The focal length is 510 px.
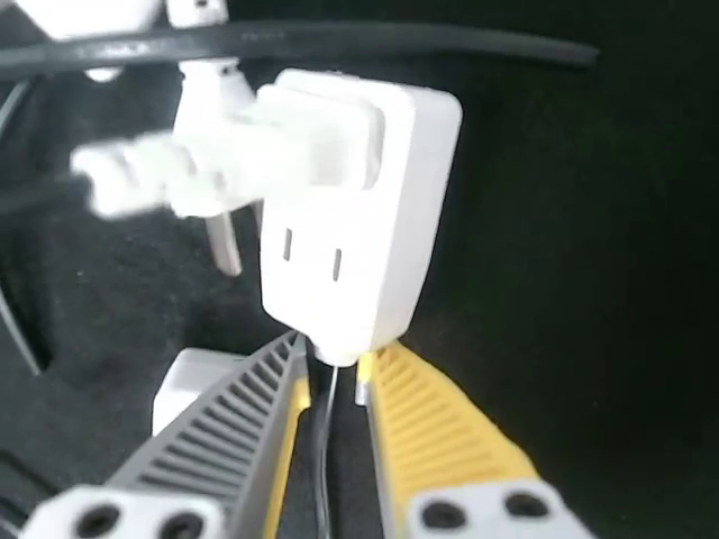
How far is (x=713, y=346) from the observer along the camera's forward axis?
13.1 cm

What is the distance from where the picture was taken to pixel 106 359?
0.459 ft

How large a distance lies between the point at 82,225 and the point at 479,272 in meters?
0.098

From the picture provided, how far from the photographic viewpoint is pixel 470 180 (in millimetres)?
118

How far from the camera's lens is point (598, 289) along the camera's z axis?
127 mm

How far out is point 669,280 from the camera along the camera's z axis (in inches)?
4.93

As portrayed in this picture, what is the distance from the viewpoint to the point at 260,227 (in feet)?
0.400

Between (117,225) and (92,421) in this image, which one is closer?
(117,225)

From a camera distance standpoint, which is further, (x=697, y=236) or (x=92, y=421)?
(x=92, y=421)

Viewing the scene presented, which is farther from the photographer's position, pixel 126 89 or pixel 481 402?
pixel 481 402

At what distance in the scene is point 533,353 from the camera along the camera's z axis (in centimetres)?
13.4

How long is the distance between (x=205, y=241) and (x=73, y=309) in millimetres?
41

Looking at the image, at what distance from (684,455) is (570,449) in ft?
0.107

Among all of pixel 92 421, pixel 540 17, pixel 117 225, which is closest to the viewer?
pixel 540 17

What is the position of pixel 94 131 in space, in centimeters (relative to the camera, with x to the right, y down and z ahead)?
(-5.8, -3.0, 11.7)

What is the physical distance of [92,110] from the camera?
115 mm

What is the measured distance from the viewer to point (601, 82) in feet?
0.359

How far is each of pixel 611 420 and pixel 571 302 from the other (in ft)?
0.128

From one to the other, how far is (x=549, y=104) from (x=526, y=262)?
1.44 inches

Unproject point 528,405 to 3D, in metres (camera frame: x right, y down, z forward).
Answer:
(0.049, 0.039, 0.140)

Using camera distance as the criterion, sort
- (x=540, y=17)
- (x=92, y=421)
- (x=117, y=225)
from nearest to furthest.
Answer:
(x=540, y=17)
(x=117, y=225)
(x=92, y=421)

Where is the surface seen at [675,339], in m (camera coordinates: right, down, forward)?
(0.084, 0.020, 0.131)
